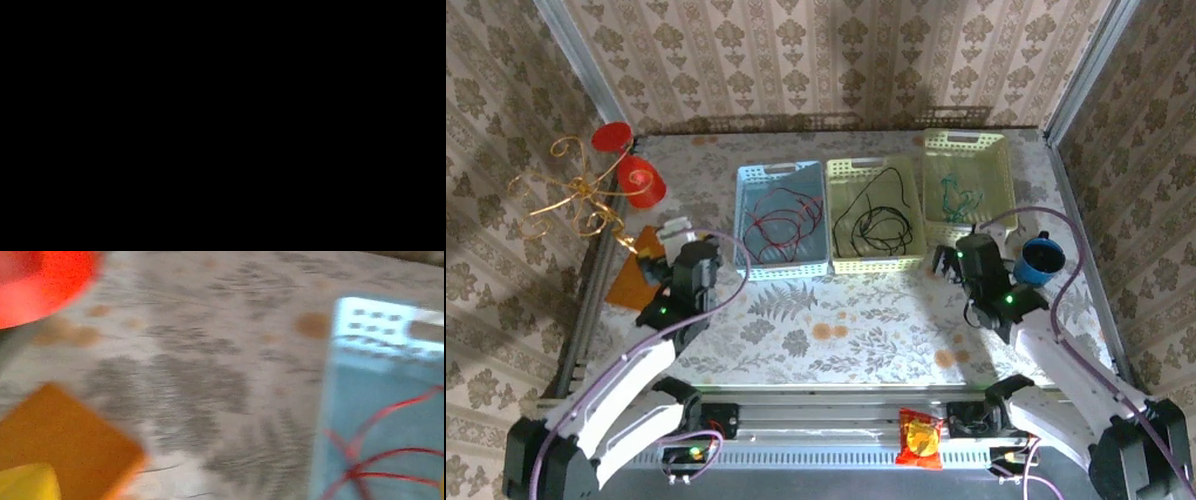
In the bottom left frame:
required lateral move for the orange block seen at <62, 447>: Left.
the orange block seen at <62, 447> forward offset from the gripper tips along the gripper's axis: 6.4 inches.
